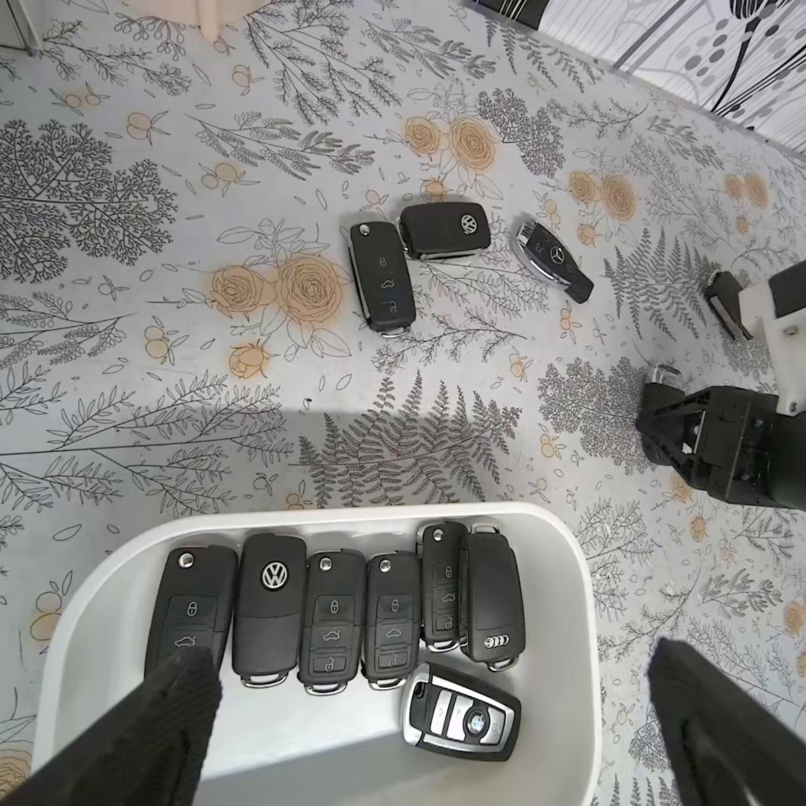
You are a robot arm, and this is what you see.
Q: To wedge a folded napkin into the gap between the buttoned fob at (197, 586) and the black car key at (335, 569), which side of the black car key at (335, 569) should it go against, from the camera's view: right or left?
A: left
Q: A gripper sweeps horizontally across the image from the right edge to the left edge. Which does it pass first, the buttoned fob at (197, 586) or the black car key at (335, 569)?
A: the black car key
